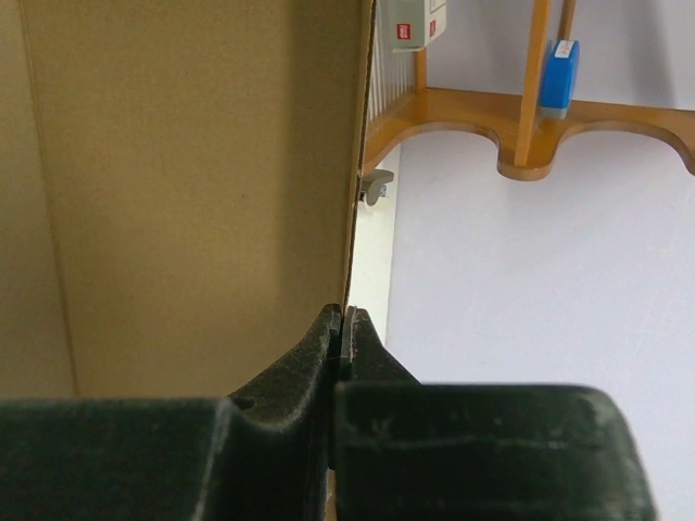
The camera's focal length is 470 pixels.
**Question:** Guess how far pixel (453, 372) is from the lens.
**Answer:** About 24 inches

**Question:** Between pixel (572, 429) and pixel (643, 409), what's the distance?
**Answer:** About 24 inches

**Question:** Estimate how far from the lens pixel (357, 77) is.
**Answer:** About 6 inches

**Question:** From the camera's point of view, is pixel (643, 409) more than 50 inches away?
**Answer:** No

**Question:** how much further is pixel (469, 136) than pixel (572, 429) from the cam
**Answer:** About 19 inches

